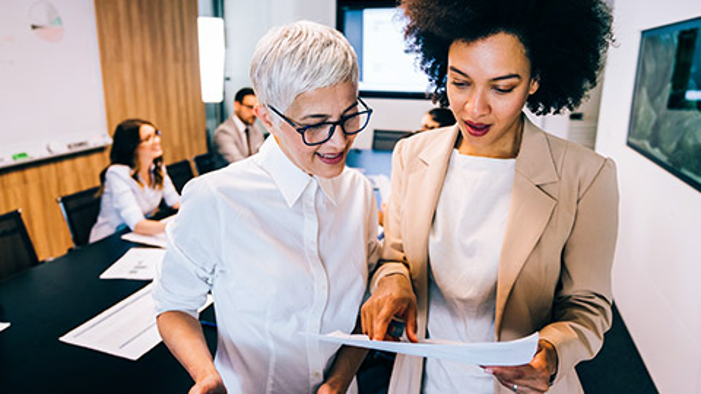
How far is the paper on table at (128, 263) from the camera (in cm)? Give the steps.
Edges: (100, 274), (156, 276)
True size ≈ 25.8 cm
Apparent size = sqrt((156 - 100)^2 + (276 - 274)^2) = 56 px
Focal length ≈ 470 px
Depth = focal length * true size / apparent size = 470 * 25.8 / 56 = 216.5 cm
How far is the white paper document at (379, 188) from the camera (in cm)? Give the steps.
Edges: (372, 174), (384, 204)
True size ≈ 22.9 cm
Apparent size = sqrt((384 - 372)^2 + (204 - 174)^2) = 32 px
Depth = focal length * true size / apparent size = 470 * 22.9 / 32 = 336.3 cm
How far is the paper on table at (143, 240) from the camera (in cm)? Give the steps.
Edges: (121, 238), (166, 240)
True size ≈ 24.8 cm
Apparent size = sqrt((166 - 121)^2 + (240 - 238)^2) = 45 px
Depth = focal length * true size / apparent size = 470 * 24.8 / 45 = 259.0 cm
